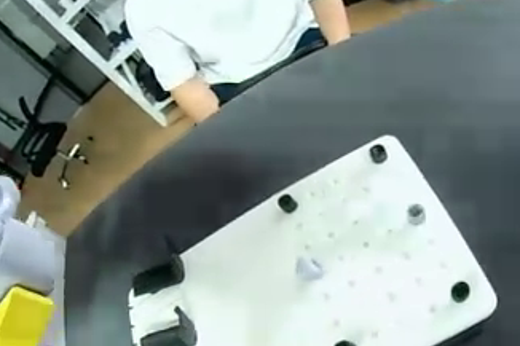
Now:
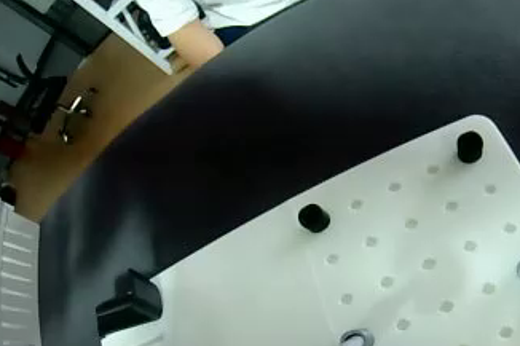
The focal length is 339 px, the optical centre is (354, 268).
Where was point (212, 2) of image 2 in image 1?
[208, 60]
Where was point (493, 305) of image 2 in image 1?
[396, 242]
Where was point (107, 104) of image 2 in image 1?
[103, 153]
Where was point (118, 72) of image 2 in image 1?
[114, 122]
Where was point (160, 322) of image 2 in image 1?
[182, 286]
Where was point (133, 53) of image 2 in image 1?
[129, 104]
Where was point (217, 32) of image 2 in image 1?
[212, 88]
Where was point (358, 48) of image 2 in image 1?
[317, 102]
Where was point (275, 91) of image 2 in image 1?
[263, 133]
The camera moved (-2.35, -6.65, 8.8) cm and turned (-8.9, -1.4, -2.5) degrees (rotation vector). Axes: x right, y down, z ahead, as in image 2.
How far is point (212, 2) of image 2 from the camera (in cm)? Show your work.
Match in image 1: (208, 60)
Lens distortion: too large to triangulate
Estimated depth ≈ 51.4 cm
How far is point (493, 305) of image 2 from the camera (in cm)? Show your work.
Match in image 1: (396, 242)
Lens distortion: too large to triangulate
Estimated depth ≈ 13.4 cm
